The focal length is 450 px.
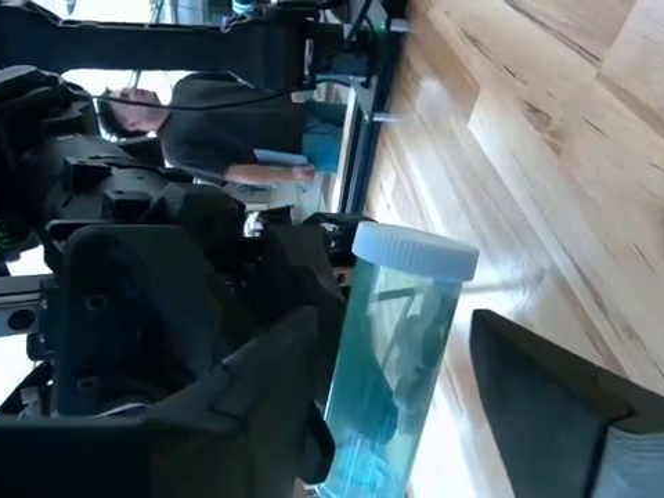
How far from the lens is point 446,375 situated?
400mm

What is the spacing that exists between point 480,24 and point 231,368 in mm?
333

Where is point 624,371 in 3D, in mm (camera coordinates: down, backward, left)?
(57, -199, -137)

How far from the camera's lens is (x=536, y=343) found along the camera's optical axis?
0.272 feet

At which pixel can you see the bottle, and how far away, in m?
(393, 360), 0.103 m

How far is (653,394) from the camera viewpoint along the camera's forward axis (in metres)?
0.063

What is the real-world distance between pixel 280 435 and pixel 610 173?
0.670ft

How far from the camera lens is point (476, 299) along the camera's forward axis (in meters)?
0.339

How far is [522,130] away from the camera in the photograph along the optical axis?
0.897 feet

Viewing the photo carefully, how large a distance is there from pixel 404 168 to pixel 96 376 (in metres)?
0.407

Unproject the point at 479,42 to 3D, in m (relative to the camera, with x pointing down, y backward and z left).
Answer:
(-0.153, -0.324, -0.109)

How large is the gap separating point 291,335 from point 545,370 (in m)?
0.046

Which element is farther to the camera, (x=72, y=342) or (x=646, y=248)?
(x=646, y=248)

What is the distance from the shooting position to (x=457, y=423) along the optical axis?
14.91 inches

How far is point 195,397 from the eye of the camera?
6.4 cm

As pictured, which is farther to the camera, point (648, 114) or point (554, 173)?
point (554, 173)

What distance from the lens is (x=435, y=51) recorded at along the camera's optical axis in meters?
0.401

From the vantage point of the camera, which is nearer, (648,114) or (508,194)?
(648,114)
